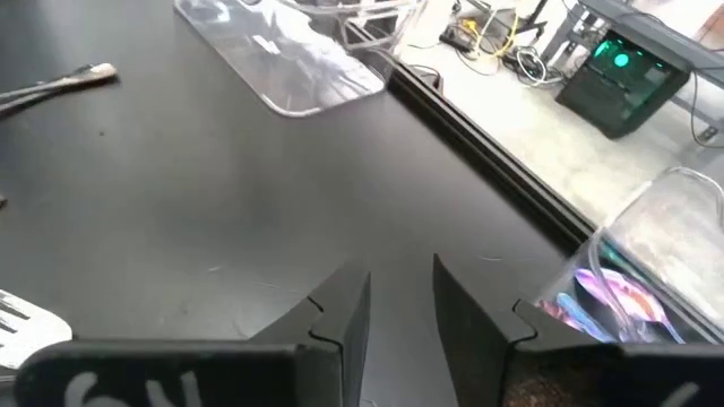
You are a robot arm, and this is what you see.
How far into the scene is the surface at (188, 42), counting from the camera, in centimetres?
37.1 cm
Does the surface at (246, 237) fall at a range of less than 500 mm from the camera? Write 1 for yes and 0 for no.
1
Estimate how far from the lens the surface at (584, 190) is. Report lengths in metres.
1.848 m
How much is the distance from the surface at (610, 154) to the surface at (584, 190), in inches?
19.7 in
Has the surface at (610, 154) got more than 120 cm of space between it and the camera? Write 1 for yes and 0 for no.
1
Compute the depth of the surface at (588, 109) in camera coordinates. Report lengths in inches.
91.0 in
